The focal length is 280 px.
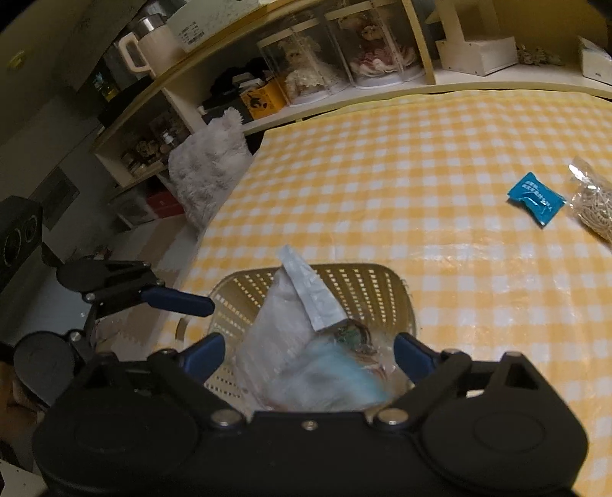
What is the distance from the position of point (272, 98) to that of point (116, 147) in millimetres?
936

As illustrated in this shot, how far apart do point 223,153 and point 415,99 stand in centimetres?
48.7

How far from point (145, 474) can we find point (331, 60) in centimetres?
79.0

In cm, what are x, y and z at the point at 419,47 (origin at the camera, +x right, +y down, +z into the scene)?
(21.4, -43.4, 41.4)

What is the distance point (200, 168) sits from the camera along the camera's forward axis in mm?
717

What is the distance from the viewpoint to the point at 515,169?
310 mm

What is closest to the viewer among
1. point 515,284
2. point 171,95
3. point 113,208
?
point 515,284

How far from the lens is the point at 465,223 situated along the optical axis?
0.31m

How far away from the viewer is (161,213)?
1.28 metres

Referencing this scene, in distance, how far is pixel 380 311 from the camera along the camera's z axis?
255 millimetres

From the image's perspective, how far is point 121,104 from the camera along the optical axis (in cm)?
73.2

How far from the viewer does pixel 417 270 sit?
1.007 ft

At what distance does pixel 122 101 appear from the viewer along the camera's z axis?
0.73 meters

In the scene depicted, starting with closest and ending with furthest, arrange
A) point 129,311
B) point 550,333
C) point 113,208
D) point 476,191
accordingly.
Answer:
point 550,333, point 476,191, point 129,311, point 113,208

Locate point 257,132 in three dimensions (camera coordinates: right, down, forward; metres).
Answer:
(-0.154, -0.378, 0.737)

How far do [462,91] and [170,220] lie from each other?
127.0 cm

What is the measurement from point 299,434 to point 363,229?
33.0 cm

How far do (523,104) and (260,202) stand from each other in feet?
1.78

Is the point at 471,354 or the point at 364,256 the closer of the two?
the point at 471,354

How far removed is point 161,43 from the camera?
1.814 ft

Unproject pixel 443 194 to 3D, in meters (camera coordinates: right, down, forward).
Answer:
(0.175, -0.095, 0.343)

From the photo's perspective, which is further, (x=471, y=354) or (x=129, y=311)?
(x=129, y=311)

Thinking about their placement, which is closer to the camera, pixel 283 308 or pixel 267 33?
pixel 283 308
